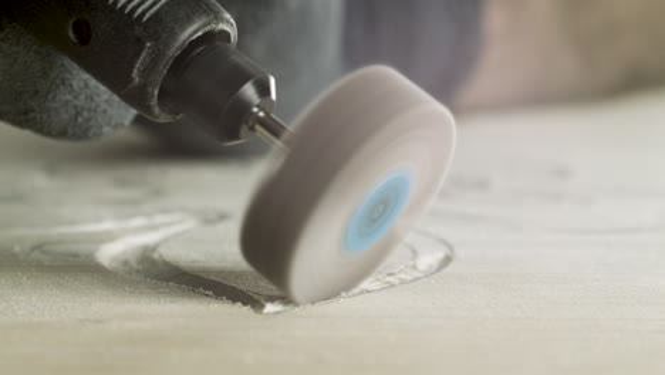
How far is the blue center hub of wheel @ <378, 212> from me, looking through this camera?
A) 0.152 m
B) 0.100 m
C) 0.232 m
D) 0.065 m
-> A
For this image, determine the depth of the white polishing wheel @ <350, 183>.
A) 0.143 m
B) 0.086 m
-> A
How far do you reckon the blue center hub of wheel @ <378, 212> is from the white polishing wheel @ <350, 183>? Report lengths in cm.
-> 1.0 cm
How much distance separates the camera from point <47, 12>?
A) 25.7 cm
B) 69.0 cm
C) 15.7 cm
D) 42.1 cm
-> C
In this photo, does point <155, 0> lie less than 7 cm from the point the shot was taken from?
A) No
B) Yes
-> A
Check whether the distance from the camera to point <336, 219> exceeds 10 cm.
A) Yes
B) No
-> A
